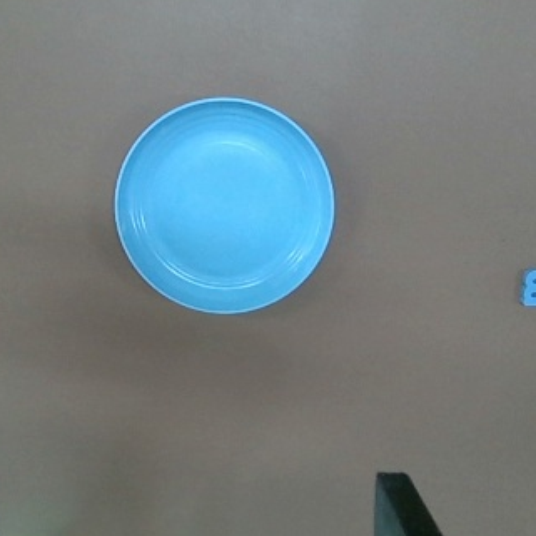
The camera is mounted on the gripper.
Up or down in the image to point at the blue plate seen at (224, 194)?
up
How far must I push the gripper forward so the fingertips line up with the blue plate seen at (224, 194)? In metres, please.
0.441
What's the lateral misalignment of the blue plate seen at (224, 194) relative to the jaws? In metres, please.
0.007 right
